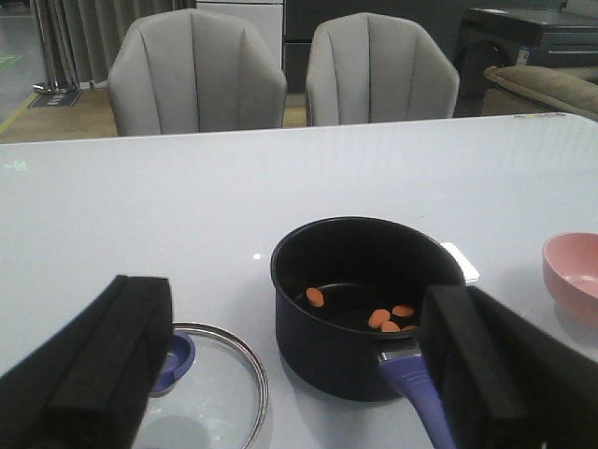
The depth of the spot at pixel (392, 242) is 467 mm.
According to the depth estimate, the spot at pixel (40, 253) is 559 mm from the camera.
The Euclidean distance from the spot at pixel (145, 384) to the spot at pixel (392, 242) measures 399 mm.
